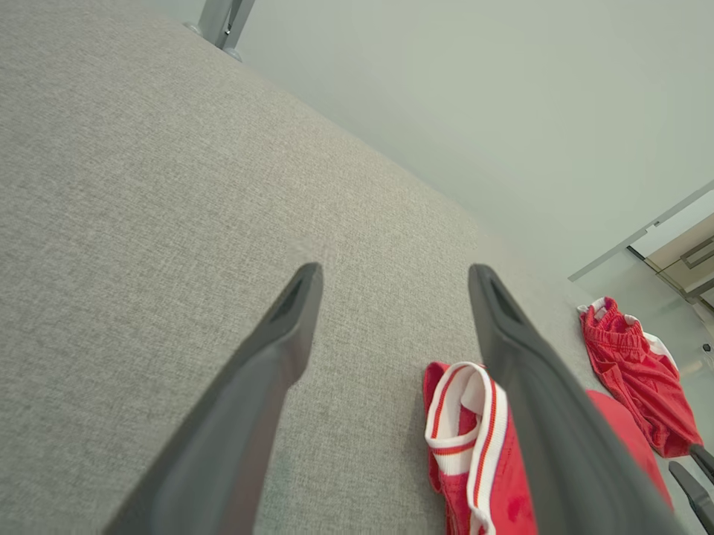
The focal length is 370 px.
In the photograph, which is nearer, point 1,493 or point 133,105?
point 1,493

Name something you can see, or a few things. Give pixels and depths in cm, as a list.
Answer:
- pale wall (502, 89): 61.6 cm

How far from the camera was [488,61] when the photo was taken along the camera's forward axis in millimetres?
588

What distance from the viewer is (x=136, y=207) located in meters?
0.189

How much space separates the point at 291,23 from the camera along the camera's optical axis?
595 millimetres

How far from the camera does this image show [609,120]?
622mm

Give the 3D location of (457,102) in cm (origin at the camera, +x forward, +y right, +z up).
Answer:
(63.9, 18.3, 30.0)

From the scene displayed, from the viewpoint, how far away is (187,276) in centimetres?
18.4

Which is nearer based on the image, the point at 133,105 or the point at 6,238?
the point at 6,238

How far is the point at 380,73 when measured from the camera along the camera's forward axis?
62.6 centimetres

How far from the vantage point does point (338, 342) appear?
0.692 ft

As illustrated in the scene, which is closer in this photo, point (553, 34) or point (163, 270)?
point (163, 270)

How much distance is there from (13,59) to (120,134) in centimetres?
7.0

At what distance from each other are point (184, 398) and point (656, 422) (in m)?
0.442

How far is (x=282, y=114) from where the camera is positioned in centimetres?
32.9

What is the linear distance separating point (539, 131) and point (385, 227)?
1.716ft

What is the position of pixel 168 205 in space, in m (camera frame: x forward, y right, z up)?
(0.200, -0.100, 0.033)

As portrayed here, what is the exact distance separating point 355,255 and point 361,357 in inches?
3.01
